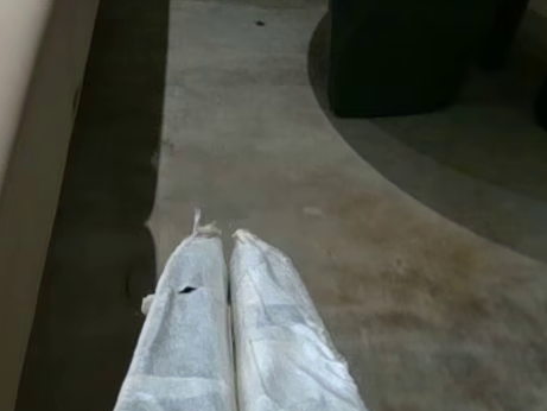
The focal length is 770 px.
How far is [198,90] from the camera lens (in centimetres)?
144.4

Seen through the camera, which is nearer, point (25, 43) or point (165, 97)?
point (25, 43)

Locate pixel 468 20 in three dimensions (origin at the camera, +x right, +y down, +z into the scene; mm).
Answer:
(305, -292, 1341)

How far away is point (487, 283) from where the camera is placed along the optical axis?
113.5 centimetres

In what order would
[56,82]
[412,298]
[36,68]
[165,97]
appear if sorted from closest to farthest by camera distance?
[36,68] → [56,82] → [412,298] → [165,97]

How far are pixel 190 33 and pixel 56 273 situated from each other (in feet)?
2.426

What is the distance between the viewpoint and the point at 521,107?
151.8cm

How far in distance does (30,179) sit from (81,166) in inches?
22.91

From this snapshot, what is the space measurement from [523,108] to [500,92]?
2.37 inches

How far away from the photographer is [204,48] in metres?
1.572

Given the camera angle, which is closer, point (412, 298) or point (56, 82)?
point (56, 82)

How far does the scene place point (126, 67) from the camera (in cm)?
148.3

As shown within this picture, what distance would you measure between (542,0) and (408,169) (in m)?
0.749

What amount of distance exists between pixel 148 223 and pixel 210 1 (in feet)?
2.485

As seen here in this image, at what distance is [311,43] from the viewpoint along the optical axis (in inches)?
64.17

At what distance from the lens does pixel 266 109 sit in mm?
1420

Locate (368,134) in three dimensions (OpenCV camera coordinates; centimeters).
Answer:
(15.7, -11.8, 139.6)

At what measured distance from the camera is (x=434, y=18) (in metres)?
1.314

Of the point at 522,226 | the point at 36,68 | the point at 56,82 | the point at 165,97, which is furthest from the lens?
the point at 165,97

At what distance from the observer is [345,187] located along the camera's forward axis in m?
1.272

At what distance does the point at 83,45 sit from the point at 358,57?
1.561 ft

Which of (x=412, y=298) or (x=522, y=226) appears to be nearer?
(x=412, y=298)

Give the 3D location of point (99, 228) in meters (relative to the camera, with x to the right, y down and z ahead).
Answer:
(-0.259, 0.034, 1.116)
